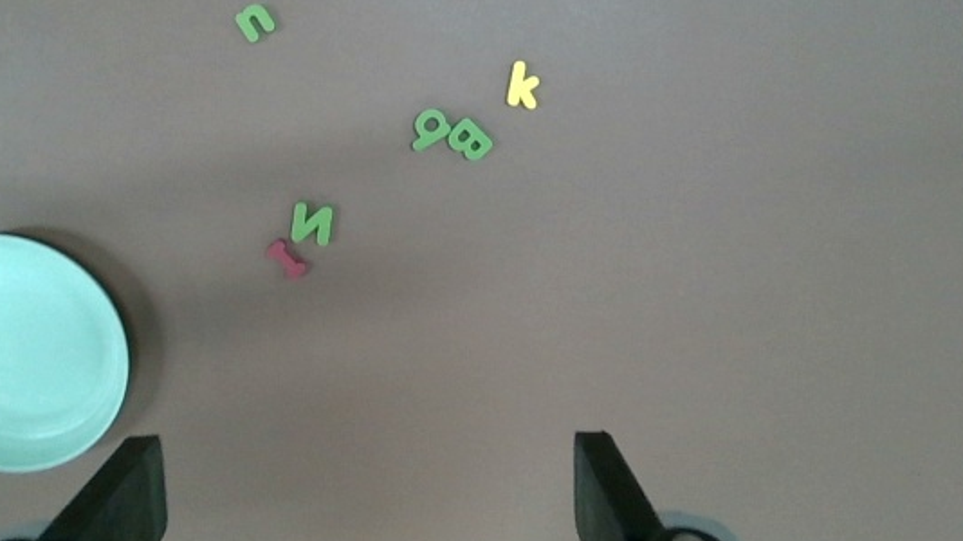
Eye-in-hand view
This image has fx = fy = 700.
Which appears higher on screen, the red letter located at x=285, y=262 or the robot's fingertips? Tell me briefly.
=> The red letter located at x=285, y=262 is higher in the image.
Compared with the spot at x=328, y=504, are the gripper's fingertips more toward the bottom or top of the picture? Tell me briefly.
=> The gripper's fingertips are closer to the top edge than the spot at x=328, y=504.
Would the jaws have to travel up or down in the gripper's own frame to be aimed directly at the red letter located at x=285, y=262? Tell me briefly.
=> Move the gripper down.
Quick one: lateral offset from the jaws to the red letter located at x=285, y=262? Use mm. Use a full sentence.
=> Measured left/right from the fingertips, the red letter located at x=285, y=262 sits 89 mm left.
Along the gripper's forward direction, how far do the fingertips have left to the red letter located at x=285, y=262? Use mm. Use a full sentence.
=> In the pointing direction, the distance still to close between the jaws and the red letter located at x=285, y=262 is 387 mm.
